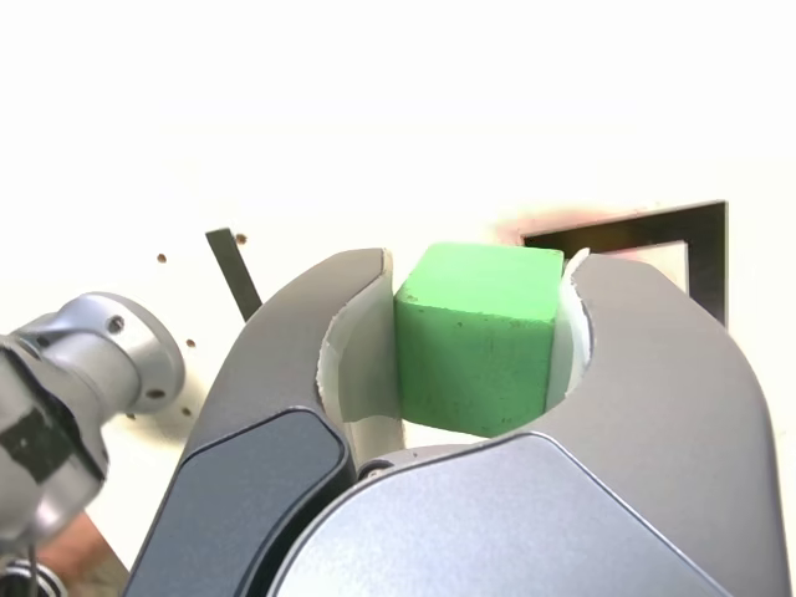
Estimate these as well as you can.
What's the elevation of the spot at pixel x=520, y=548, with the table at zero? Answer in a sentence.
It's 224 mm up.
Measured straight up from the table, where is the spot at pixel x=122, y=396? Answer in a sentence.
It's 40 mm up.
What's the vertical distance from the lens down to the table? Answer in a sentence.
The camera is at 259 mm.
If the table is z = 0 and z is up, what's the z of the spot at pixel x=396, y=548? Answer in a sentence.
It's 226 mm up.
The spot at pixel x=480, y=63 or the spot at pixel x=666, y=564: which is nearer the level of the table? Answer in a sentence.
The spot at pixel x=480, y=63 is lower.
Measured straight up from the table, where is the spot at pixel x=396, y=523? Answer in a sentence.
It's 223 mm up.
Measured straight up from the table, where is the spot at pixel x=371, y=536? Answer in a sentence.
It's 225 mm up.
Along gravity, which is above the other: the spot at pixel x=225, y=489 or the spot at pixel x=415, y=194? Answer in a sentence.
It's the spot at pixel x=225, y=489.
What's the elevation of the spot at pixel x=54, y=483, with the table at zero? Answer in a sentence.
Its height is 107 mm.
